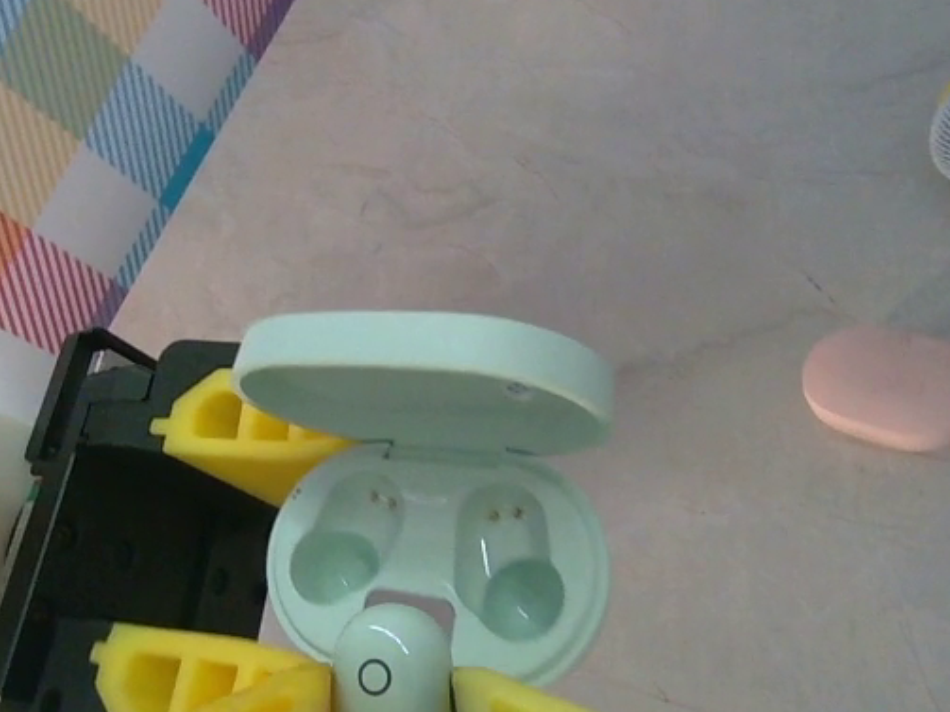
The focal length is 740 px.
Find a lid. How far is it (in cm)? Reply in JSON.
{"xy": [416, 378], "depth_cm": 10.1}
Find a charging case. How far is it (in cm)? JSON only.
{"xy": [441, 510], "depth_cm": 12.4}
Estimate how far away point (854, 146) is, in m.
0.341
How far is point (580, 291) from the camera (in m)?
0.395
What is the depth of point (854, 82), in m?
0.352
